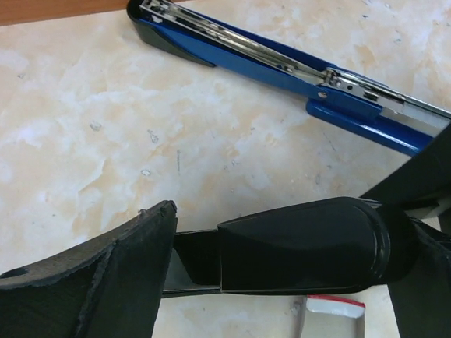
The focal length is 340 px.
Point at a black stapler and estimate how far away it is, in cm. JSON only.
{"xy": [307, 250], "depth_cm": 10.6}
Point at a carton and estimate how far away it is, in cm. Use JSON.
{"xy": [334, 312], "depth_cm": 20.7}
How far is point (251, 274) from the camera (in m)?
0.114
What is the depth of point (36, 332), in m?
0.061
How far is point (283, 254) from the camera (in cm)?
11.0
